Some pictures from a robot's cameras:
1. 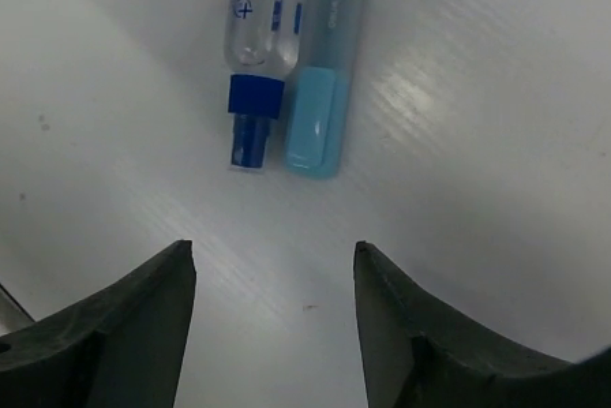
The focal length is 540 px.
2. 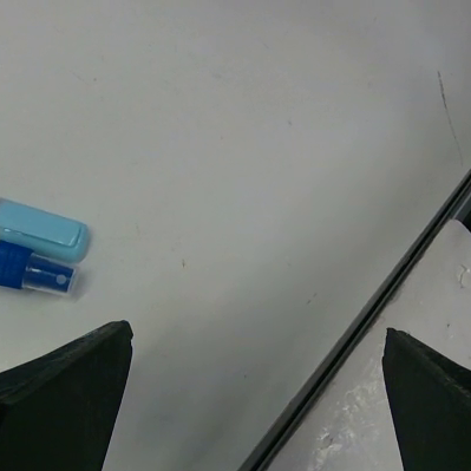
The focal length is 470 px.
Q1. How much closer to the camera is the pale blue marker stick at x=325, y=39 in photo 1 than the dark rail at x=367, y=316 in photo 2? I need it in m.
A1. 0.116

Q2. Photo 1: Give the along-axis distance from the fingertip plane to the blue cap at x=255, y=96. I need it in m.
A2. 0.088

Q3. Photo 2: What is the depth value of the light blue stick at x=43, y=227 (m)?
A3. 0.246

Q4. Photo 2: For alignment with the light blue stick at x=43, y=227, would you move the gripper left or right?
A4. left

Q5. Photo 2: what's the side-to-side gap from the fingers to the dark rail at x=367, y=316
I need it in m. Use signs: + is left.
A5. -0.074

